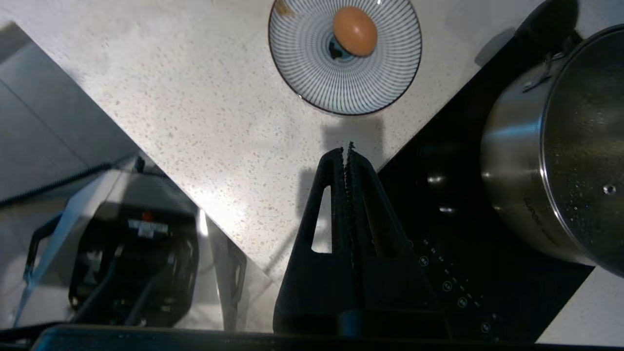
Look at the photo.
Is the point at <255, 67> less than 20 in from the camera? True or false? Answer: True
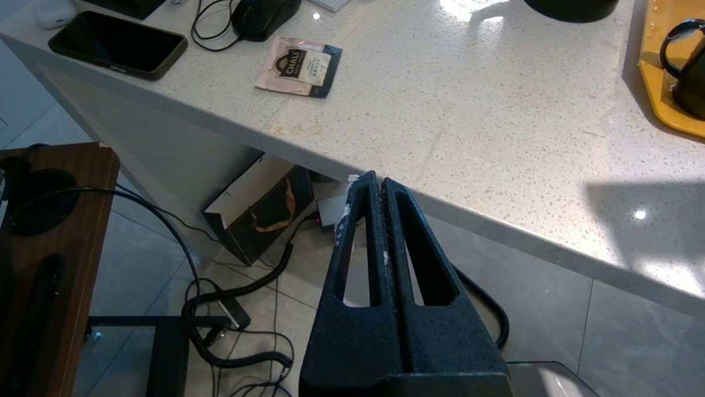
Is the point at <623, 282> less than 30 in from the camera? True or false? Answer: True
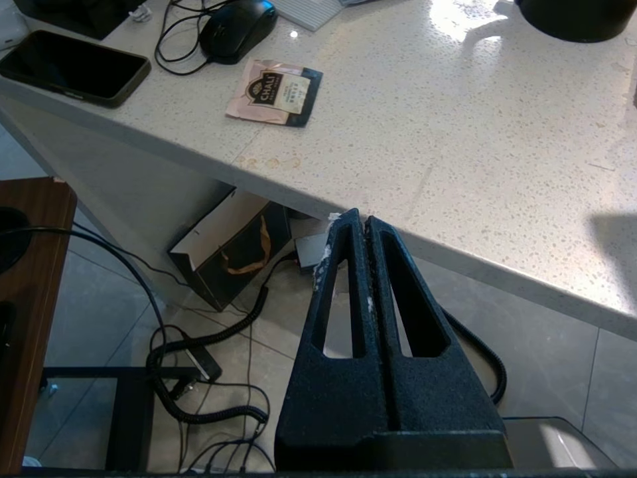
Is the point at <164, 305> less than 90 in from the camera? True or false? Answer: True
